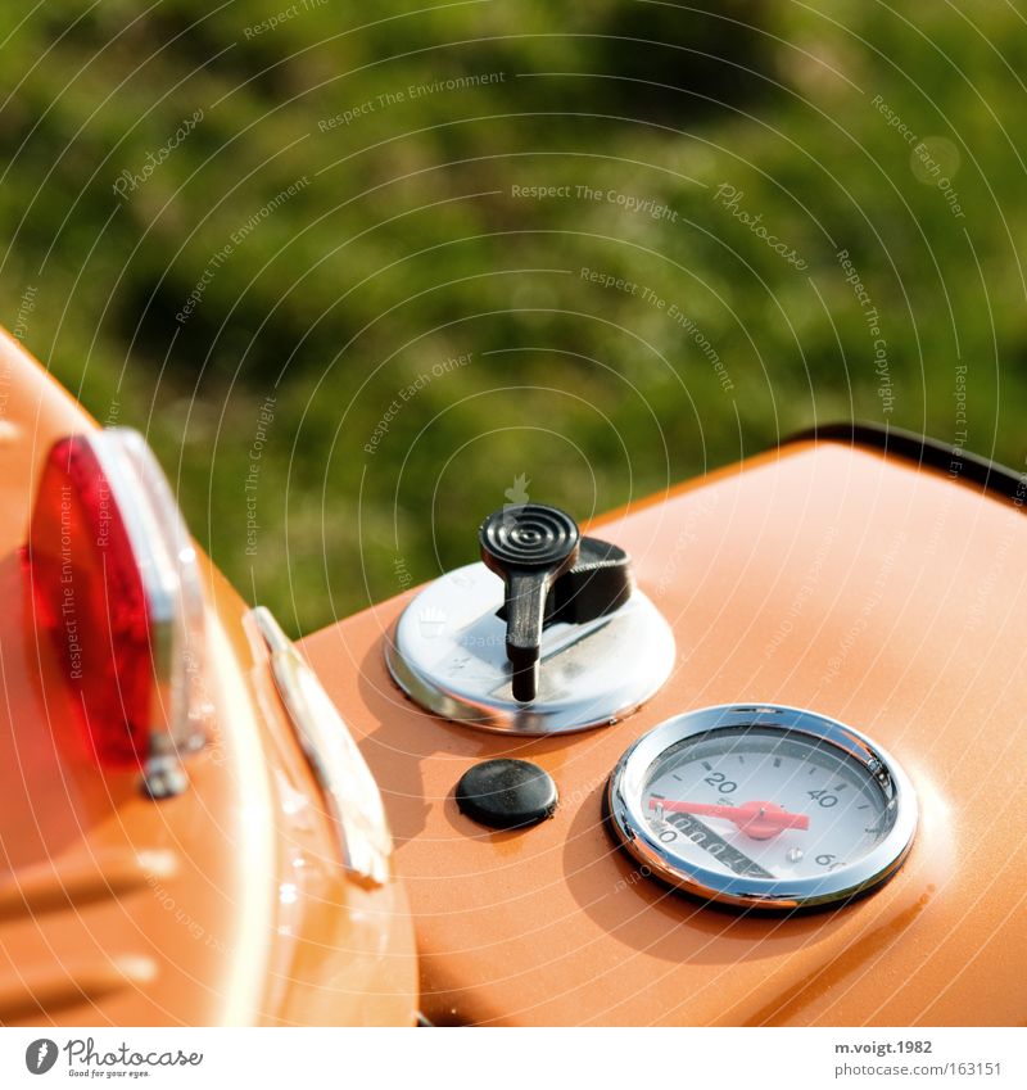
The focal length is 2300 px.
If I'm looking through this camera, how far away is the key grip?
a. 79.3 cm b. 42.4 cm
b
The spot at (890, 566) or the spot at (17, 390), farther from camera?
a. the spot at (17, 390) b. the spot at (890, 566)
b
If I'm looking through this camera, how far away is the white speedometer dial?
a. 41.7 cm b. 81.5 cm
a
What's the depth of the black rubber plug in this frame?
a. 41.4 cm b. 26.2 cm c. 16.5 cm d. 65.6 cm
a
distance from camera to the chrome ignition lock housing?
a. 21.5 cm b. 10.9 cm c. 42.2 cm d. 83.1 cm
c
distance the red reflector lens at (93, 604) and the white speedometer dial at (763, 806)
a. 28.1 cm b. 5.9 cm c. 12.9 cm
c
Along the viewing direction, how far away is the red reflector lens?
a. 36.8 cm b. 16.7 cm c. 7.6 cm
a
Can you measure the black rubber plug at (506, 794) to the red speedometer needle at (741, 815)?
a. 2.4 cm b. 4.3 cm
b
